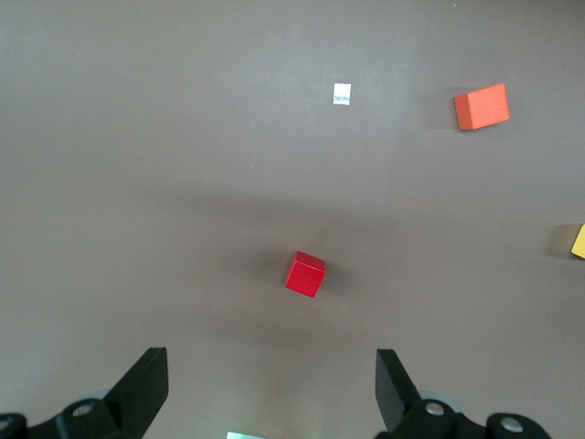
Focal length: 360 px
More than 27 cm between the camera and the spot at pixel x=361, y=140?
Answer: yes
Does the gap between the lens and the spot at pixel x=315, y=211 exceed 100 cm?
Answer: no
Is the spot at pixel x=44, y=385 more than 40 cm from where the picture was taken?
Answer: yes
Camera-to-spot at pixel x=531, y=384 range? Report lengths in cm. A rough figure will do. Number only.
Answer: 63
At what distance from the camera does the spot at pixel x=251, y=112 appear? Report lengths in cm. A rough figure will do. Number only.
Answer: 53
the depth at the spot at pixel x=172, y=254? Report lengths in cm. A rough figure will do. Number only.
Answer: 59
How far is the spot at pixel x=304, y=279 from where the picture was taken? Report lengths in cm. A rough figure will do. Number only.
Answer: 53
